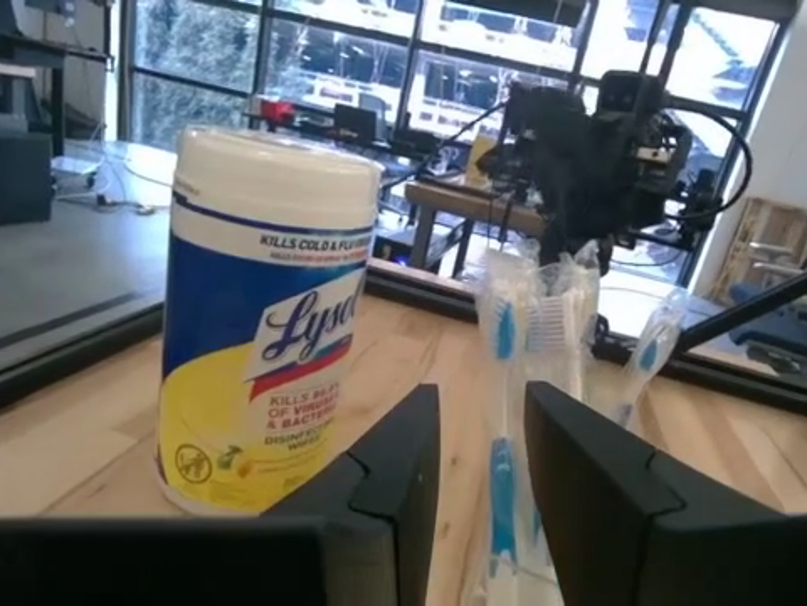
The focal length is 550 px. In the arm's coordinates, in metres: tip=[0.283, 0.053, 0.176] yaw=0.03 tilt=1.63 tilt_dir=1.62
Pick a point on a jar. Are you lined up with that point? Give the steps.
Jar: pixel (258, 320)
Where the gripper would land if it went straight down: below the picture
Gap right in the picture ≈ -0.090 m
Gap up in the picture ≈ 0.159 m
Picture right, in the arm's axes = (cos(yaw), sin(yaw)) = (cos(0.03), sin(0.03)) = (1.000, 0.030)
Picture up, in the arm's axes = (-sin(yaw), cos(yaw)) = (-0.030, 1.000)
Move = gap right * picture right + gap up * picture up = -0.090 * (1.000, 0.030) + 0.159 * (-0.030, 1.000) = (-0.095, 0.156) m
Target = tip + move = (0.283, 0.053) + (-0.095, 0.156) = (0.188, 0.209) m
Length of the move = sqrt((-0.095)^2 + 0.156^2) = 0.183 m
Lined up (within 0.02 m)? 0.183 >= 0.02, so no
